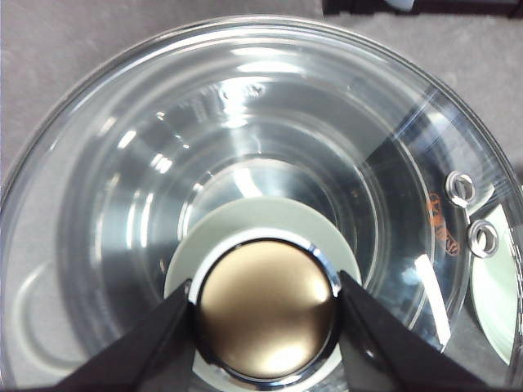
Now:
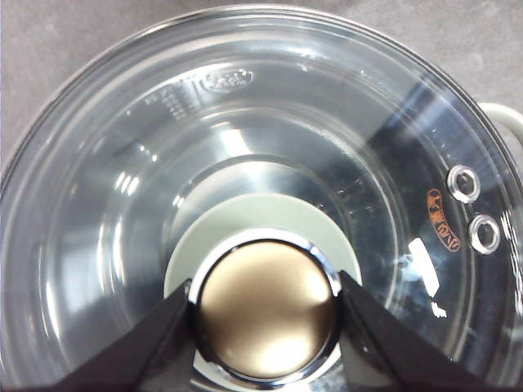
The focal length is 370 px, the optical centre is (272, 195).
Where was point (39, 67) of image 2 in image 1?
[79, 74]
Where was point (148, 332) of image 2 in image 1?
on the gripper
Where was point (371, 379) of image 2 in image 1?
on the gripper
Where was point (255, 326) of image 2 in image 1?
moved
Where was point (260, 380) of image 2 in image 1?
moved
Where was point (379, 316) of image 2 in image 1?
on the gripper
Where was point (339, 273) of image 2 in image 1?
moved
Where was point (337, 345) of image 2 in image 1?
moved
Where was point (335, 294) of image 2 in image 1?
moved
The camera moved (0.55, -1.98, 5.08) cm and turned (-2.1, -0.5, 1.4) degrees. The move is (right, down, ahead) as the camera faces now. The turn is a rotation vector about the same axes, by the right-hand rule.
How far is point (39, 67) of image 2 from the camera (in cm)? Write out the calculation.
In image 1: (79, 74)
Lens distortion: small
Without the rotation = (79, 74) rotated by (2.1, 0.5, -1.4) degrees = (78, 64)
Shift in x = 78 - 39 = 39 px
Pixels from centre = 78 - 272 = -194 px
Depth = (focal length * move right - pixels from centre * move ahead) / shift = (370 * 0.55 - (-194) * 5.08) / 39 = (203.5 - (-985.52)) / 39 = 1189.02 / 39 = 30.5 cm
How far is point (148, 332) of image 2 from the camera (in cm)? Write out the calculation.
In image 1: it moves with the camera, so can't triangulate
Depth by eye ~ 8.9 cm
